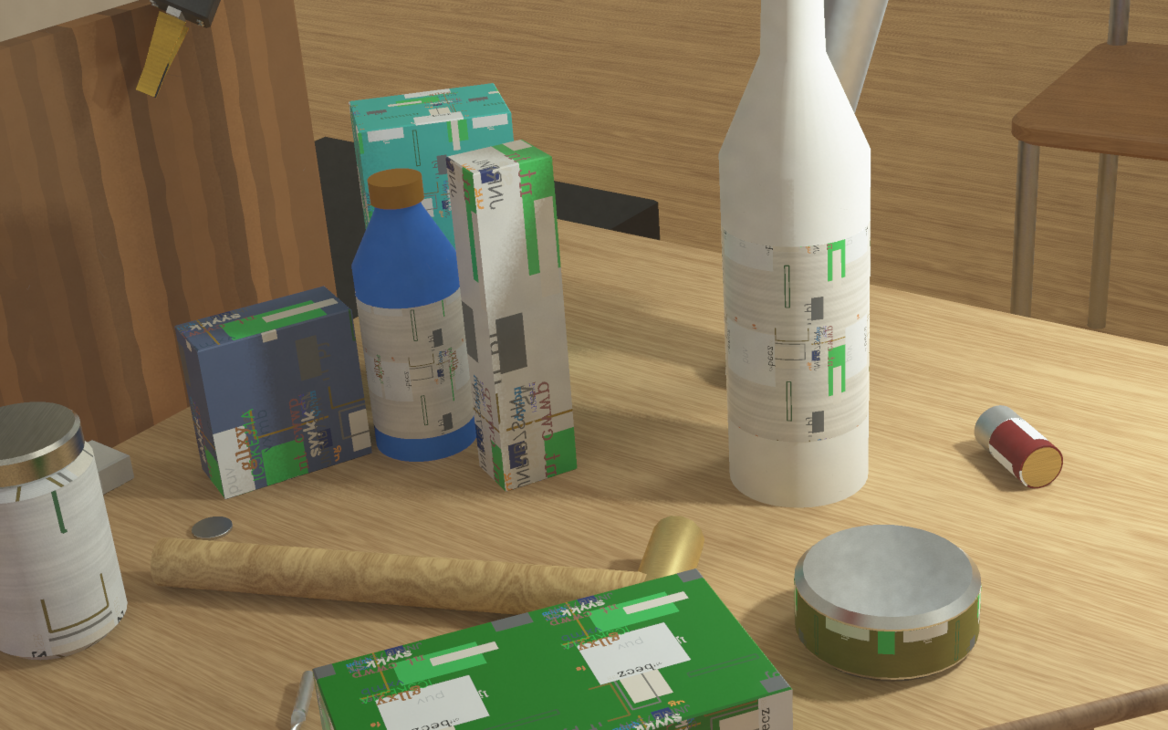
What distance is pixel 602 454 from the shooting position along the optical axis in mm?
956

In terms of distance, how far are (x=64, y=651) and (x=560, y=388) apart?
0.291 metres

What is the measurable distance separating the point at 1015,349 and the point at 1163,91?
135.9 cm

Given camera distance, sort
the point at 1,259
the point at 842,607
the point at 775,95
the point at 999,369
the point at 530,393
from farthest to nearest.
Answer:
1. the point at 1,259
2. the point at 999,369
3. the point at 530,393
4. the point at 775,95
5. the point at 842,607

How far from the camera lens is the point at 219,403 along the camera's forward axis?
915mm

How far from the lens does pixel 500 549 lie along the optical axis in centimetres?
87.2

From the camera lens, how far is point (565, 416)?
3.035ft

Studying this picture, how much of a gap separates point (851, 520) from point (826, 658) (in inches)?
5.18

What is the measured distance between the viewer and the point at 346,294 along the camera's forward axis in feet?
6.935

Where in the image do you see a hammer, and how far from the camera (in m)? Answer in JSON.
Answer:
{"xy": [411, 573], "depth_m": 0.815}

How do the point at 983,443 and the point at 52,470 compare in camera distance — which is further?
the point at 983,443

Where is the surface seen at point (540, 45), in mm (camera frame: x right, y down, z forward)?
(-114, -844, 4406)

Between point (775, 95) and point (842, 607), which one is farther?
point (775, 95)

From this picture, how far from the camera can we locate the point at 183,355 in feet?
3.053

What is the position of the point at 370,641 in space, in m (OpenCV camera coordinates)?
(-0.103, 0.133, 0.806)

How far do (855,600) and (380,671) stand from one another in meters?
0.217

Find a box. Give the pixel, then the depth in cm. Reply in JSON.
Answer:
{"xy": [513, 311], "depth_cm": 88.4}

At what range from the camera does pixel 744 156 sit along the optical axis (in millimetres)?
819

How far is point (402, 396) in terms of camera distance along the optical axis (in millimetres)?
945
